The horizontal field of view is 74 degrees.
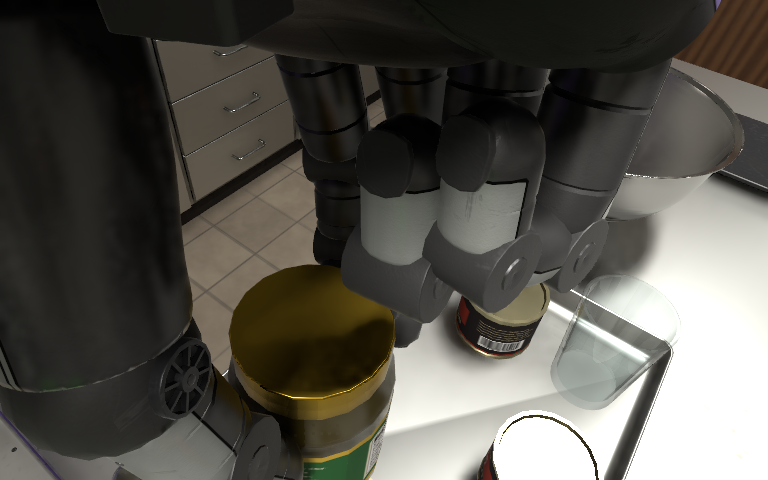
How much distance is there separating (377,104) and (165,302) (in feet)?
7.73

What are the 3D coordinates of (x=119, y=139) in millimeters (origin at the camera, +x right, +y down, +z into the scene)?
(-45, -17, 87)

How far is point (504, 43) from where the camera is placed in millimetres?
61

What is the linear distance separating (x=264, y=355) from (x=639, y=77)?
14.8cm

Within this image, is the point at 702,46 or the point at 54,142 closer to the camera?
the point at 54,142

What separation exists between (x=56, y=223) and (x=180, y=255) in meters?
0.03

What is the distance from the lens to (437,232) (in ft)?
0.40

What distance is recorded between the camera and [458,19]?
55 millimetres

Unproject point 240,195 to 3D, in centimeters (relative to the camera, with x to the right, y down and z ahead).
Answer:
(-52.4, -16.3, 187.4)

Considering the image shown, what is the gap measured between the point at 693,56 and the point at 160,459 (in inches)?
101.25

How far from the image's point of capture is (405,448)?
1.286ft

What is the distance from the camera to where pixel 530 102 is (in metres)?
0.14

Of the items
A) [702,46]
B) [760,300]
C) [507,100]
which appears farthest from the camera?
[702,46]

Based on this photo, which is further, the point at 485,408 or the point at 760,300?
the point at 760,300

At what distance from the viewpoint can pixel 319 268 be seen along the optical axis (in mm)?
222

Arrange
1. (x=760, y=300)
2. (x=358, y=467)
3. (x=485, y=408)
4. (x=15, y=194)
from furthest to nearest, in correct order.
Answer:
(x=760, y=300) → (x=485, y=408) → (x=358, y=467) → (x=15, y=194)

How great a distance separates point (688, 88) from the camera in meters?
0.59

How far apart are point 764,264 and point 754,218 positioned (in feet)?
0.26

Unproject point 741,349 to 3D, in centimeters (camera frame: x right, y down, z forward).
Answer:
(33.6, 10.3, 48.3)

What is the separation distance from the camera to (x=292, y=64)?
0.586ft

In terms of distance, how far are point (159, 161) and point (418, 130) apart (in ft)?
0.18

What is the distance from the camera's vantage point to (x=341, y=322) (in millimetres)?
203

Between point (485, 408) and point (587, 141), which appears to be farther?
point (485, 408)
